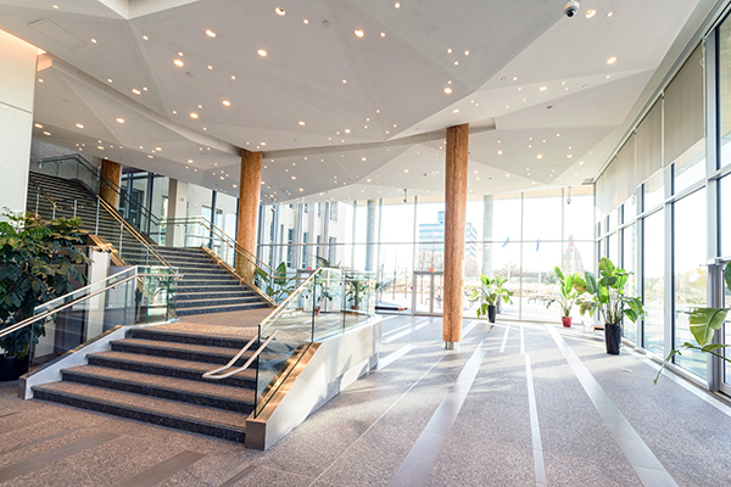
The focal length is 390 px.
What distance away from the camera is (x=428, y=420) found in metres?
4.30

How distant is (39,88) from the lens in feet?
26.4

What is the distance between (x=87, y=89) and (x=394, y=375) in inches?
336

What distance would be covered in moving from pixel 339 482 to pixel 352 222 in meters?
16.0

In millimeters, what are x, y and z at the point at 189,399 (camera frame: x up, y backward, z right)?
(-1763, -4371, -1983)

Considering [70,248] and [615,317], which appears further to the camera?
[615,317]

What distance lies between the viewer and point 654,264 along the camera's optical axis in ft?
28.1

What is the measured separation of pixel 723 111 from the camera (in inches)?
223

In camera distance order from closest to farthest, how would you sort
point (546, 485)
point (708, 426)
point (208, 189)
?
point (546, 485)
point (708, 426)
point (208, 189)

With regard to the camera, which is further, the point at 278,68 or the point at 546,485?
the point at 278,68

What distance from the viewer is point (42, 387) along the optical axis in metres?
4.69

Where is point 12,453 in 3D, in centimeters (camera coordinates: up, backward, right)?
(-176, -326, -296)

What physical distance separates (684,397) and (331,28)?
7.17 metres

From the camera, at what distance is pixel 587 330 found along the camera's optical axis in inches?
509

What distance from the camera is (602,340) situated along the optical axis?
10.8 m

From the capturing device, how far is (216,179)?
1495 cm

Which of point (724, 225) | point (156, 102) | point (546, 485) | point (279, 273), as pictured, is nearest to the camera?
point (546, 485)

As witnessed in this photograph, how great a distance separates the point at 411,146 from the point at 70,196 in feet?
37.9

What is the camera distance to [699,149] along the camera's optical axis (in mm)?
6348

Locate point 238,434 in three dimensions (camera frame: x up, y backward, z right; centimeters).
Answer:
(-181, -369, -121)

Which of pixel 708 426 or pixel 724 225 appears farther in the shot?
pixel 724 225

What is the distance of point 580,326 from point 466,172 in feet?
29.0

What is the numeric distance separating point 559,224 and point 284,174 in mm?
10747
